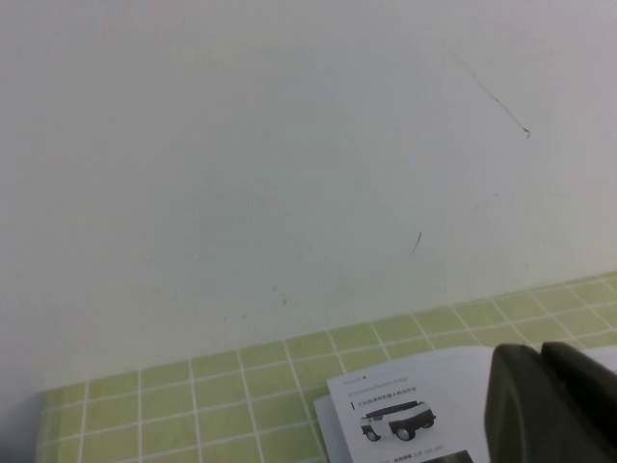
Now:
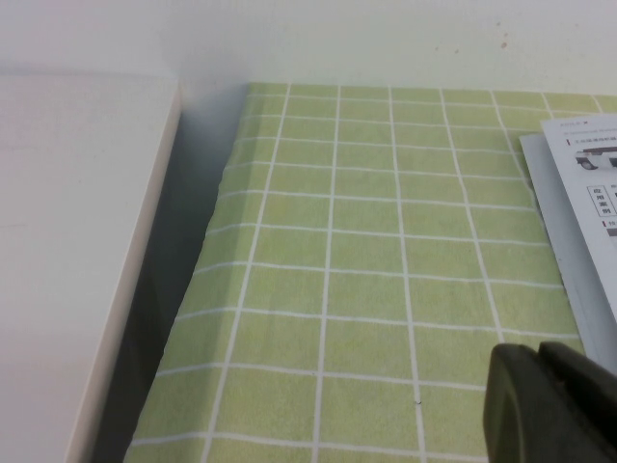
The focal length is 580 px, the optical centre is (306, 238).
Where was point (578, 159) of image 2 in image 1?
[363, 428]
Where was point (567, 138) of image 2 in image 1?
[351, 400]
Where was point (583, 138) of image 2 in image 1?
[365, 398]
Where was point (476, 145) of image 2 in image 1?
[277, 420]
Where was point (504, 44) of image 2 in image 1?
[284, 303]
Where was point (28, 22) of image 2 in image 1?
out of view
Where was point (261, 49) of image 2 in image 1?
[50, 360]
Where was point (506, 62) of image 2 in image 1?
[290, 315]
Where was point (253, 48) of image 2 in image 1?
[40, 361]
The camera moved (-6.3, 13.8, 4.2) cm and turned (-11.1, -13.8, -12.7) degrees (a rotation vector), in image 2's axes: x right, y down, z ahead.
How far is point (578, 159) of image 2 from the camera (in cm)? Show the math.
Same point in image 1: (363, 428)
Lens distortion: small
Without the rotation = (363, 428) rotated by (11.1, 13.8, 12.7) degrees = (472, 339)
Parallax in y = 339 - 159 = 180 px
Pixels from centre = 339 - 238 = 101 px
Depth = (focal length * move down - pixels from centre * move ahead) / parallax = (580 * 13.8 - 101 * 4.2) / 180 = (8004 - 424.2) / 180 = 7579.8 / 180 = 42.1 cm
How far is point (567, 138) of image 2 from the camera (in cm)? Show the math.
Same point in image 1: (351, 400)
Lens distortion: small
Without the rotation = (351, 400) rotated by (11.1, 13.8, 12.7) degrees = (467, 310)
Parallax in y = 310 - 138 = 172 px
Pixels from centre = 310 - 238 = 72 px
Depth = (focal length * move down - pixels from centre * move ahead) / parallax = (580 * 13.8 - 72 * 4.2) / 172 = (8004 - 302.4) / 172 = 7701.6 / 172 = 44.8 cm
